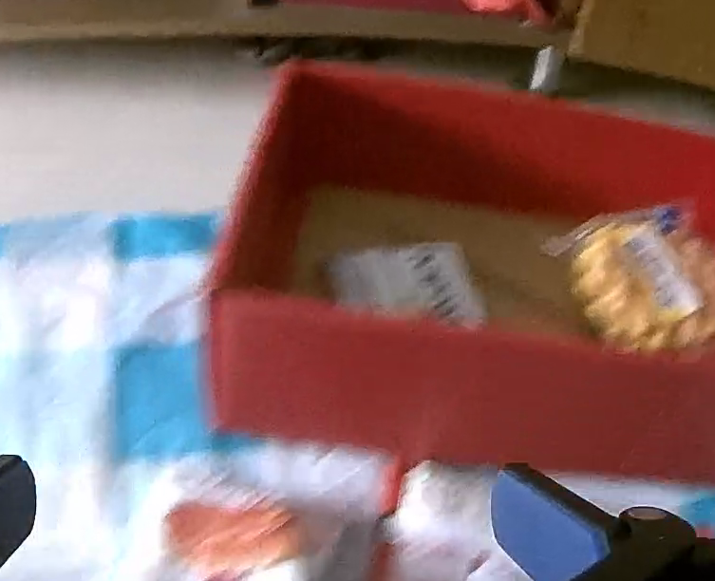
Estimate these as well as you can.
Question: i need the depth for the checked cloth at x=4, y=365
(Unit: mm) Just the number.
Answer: 266

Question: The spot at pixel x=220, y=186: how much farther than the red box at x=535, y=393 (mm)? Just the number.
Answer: 538

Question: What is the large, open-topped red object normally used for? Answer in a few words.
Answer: Holding or storing things

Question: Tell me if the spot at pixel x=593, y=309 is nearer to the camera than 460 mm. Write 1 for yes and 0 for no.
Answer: 1

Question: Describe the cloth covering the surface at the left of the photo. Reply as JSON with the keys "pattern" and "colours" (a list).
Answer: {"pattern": "checked", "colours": ["blue", "white"]}

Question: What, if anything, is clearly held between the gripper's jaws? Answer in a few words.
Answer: Nothing clearly held

